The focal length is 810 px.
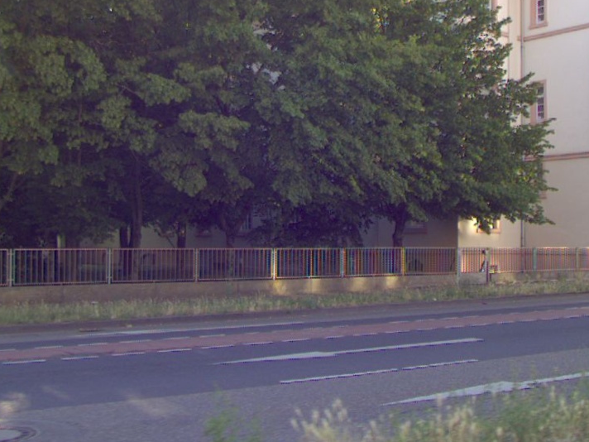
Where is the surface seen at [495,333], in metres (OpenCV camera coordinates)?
(3.10, 1.67, 12.70)

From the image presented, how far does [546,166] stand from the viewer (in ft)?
111

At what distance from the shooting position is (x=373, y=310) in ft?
56.3

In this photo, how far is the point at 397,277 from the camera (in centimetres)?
2544

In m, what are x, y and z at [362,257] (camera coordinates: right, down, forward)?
(2.99, 1.55, 35.77)

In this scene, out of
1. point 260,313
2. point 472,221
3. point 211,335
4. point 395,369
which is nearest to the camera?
point 395,369

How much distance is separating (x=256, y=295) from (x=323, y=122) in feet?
14.6

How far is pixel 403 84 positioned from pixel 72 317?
13.9 m

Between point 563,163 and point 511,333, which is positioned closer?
point 511,333

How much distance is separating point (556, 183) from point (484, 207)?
658 centimetres

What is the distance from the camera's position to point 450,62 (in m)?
23.5

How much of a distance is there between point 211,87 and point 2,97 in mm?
4717

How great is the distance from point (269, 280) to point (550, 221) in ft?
51.7

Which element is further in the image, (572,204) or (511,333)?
(572,204)

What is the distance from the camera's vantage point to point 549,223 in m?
33.7

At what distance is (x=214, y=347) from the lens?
36.5 feet

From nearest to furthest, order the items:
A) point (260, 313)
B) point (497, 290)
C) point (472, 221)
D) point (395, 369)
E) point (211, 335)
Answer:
point (395, 369)
point (211, 335)
point (260, 313)
point (497, 290)
point (472, 221)

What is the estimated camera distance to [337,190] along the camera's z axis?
895 inches

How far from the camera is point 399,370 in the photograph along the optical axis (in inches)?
357

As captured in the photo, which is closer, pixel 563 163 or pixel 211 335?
pixel 211 335

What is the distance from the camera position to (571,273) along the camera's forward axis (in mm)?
26672

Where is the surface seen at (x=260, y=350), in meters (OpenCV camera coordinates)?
(-0.46, 1.63, 10.68)

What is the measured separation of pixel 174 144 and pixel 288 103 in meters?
3.55
